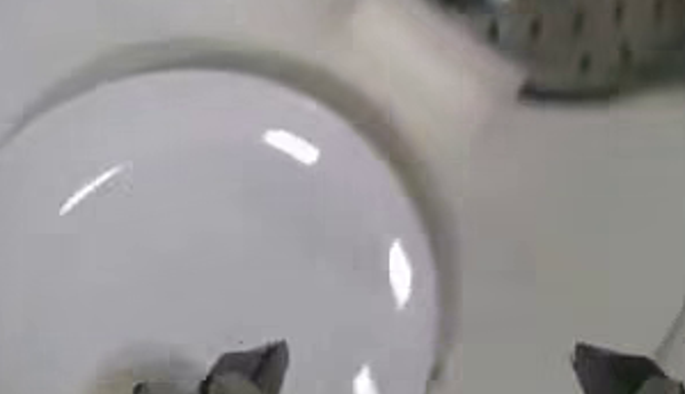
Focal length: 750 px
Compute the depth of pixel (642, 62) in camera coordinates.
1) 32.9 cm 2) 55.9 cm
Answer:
1) 32.9 cm
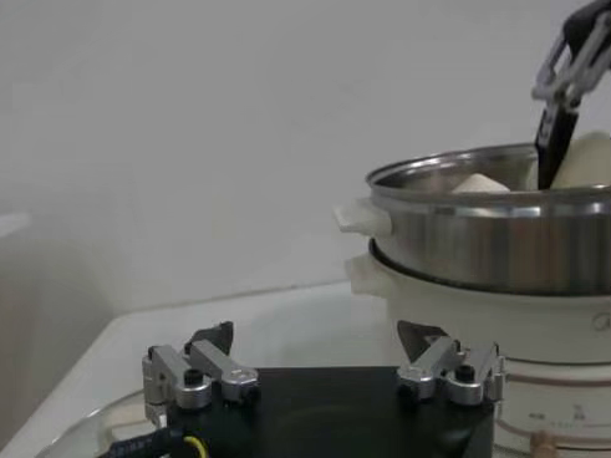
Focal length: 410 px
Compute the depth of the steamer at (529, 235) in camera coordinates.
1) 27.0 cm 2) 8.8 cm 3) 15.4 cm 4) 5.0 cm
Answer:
1) 27.0 cm
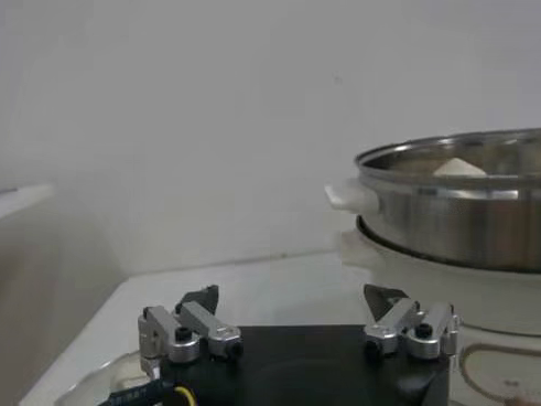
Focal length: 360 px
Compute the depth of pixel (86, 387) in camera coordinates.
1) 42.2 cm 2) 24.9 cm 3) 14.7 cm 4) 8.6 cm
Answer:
1) 42.2 cm
